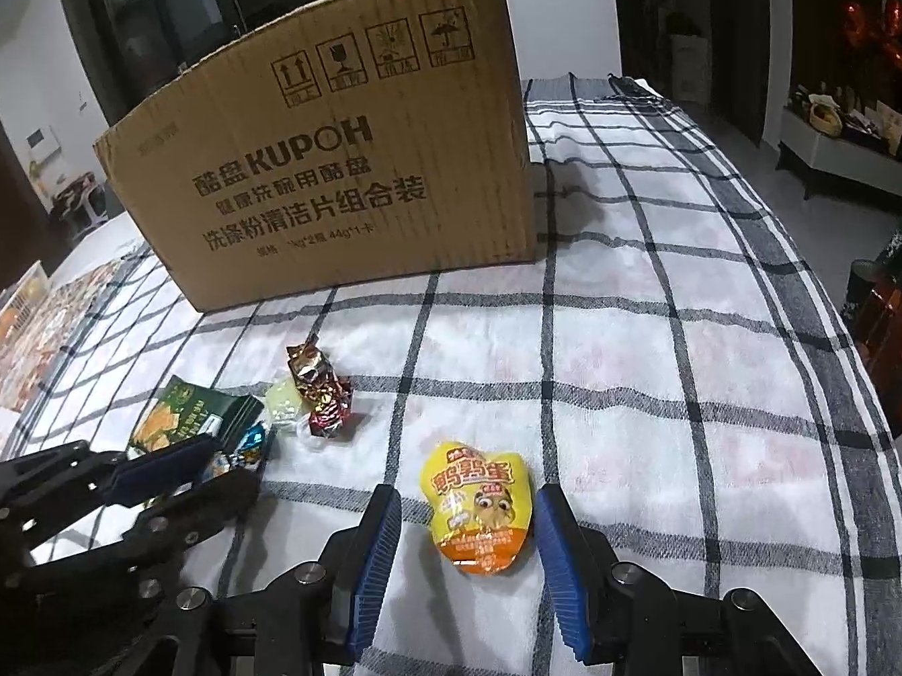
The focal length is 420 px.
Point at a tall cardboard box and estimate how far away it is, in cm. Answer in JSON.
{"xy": [354, 140], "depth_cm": 15.3}
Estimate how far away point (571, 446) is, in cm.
14.4
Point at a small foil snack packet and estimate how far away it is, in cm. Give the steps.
Position in the image: (478, 495)
Opposite edges: (428, 500), (530, 521)
Apparent size = √((530 − 428)² + (521 − 500)²) = 104 px
Physical size ≈ 3.2 cm
Distance from the camera = focal length × physical size ÷ apparent size = 420 × 3.2 ÷ 104 = 12.9 cm
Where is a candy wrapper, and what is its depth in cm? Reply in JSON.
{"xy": [324, 392], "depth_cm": 16.5}
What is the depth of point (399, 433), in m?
0.16
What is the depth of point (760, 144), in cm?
176.3
